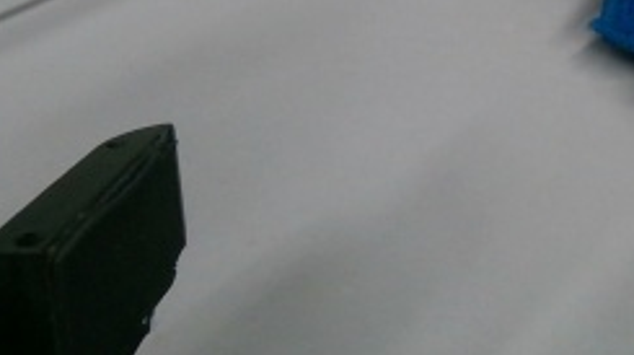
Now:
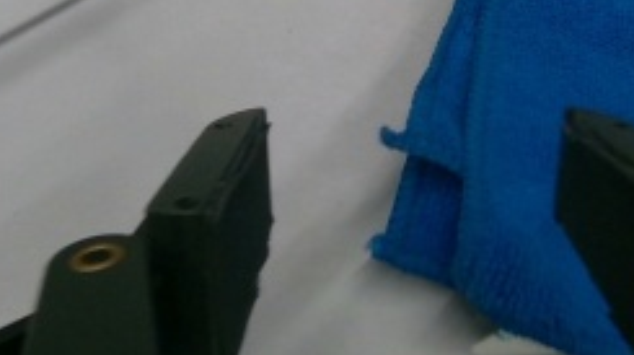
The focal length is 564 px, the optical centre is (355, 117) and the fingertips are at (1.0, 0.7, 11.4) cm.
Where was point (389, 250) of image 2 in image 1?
[606, 28]
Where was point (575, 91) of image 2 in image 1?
out of view
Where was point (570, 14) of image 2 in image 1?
out of view
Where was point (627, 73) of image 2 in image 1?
out of view
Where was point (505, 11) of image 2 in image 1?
out of view
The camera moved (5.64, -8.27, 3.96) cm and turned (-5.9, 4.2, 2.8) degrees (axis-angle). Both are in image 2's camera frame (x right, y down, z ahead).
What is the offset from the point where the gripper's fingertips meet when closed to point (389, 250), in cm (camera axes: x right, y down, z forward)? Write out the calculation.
In image 1: (606, 28)
Lens distortion: small
Without the rotation = (606, 28) rotated by (5.9, -4.2, -2.8) degrees = (557, -40)
Disparity in y = -40 − 250 = -290 px
Pixels from centre = -40 − 117 = -157 px
Depth = (focal length × move down − pixels from centre × move ahead) ÷ disparity = (564 × (-8.27) − (-157) × 3.96) ÷ (-290) = (-4664.28 − (-621.72)) ÷ (-290) = -4042.56 ÷ (-290) = 13.9 cm
Right of the camera = (x − centre x) × depth ÷ focal length = (389 − 355) × 13.9 ÷ 564 = 0.8 cm
Down from the camera = (y − centre y) × depth ÷ focal length = (250 − 117) × 13.9 ÷ 564 = 3.3 cm
From the fingertips = (right, down, depth) − fingertips = (0.8, 3.3, 13.9) − (1.0, 0.7, 11.4) = (-0.2, 2.6, 2.5) cm
Between the fingers? no
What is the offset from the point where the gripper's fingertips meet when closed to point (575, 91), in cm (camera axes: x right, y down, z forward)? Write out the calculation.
In image 1: out of view, so can't triangulate
Depth by eye ≈ 16.6 cm
Right of the camera = (x − centre x) × depth ÷ focal length = (575 − 355) × 16.6 ÷ 564 = 6.5 cm
Down from the camera = (y − centre y) × depth ÷ focal length = (91 − 117) × 16.6 ÷ 564 = -0.8 cm
From the fingertips = (right, down, depth) − fingertips = (6.5, -0.8, 16.6) − (1.0, 0.7, 11.4) = (5.5, -1.5, 5.2) cm
Between the fingers? no
